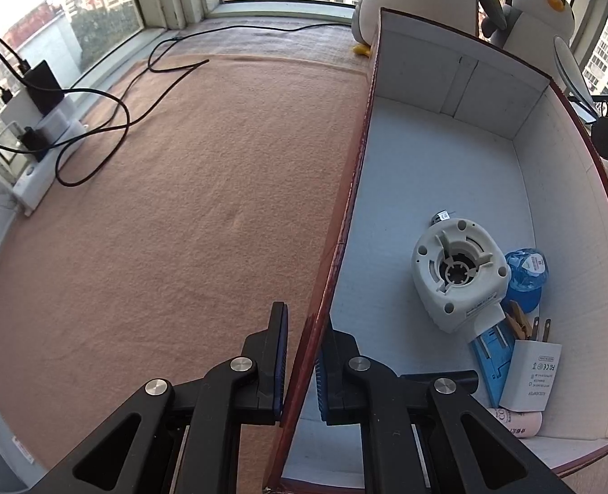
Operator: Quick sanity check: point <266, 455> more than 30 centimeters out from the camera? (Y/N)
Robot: N
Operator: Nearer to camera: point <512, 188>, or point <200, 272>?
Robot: point <200, 272>
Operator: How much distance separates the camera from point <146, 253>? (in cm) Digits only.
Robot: 18.5
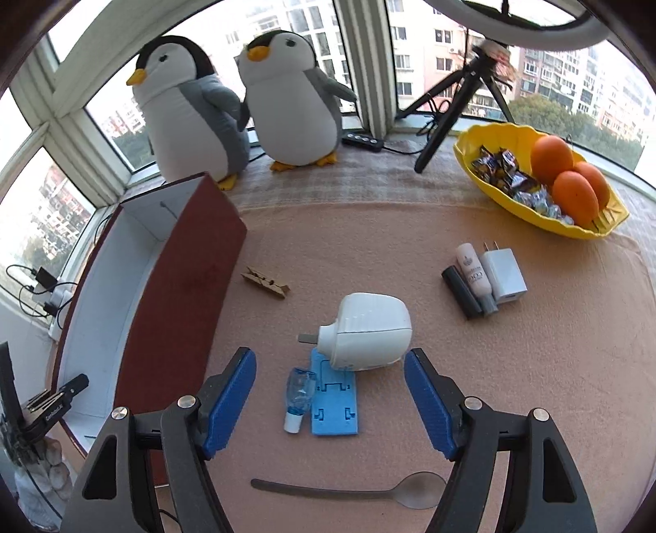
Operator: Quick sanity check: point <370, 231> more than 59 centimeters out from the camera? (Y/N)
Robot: N
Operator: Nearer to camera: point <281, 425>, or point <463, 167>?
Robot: point <281, 425>
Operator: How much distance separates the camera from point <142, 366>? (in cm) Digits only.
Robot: 15.0
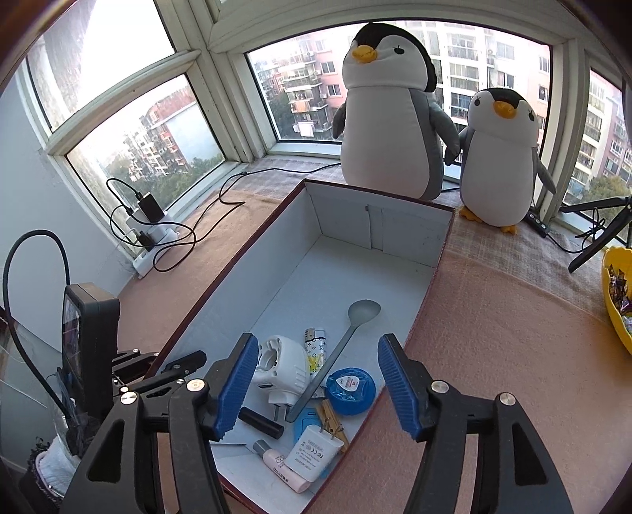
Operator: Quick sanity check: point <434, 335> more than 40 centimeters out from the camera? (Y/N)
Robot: N
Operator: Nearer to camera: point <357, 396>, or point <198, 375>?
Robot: point <357, 396>
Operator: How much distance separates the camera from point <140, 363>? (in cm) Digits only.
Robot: 18.3
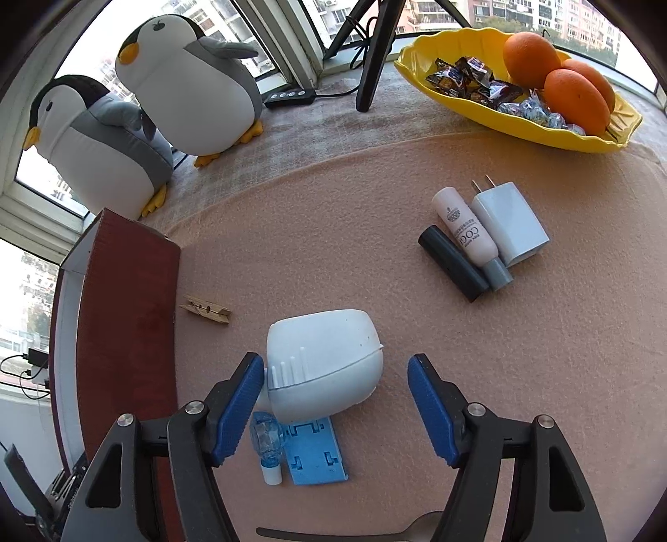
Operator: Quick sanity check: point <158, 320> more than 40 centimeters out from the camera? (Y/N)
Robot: N
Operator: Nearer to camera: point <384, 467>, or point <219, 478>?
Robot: point <384, 467>
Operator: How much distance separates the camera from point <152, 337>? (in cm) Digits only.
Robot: 18.4
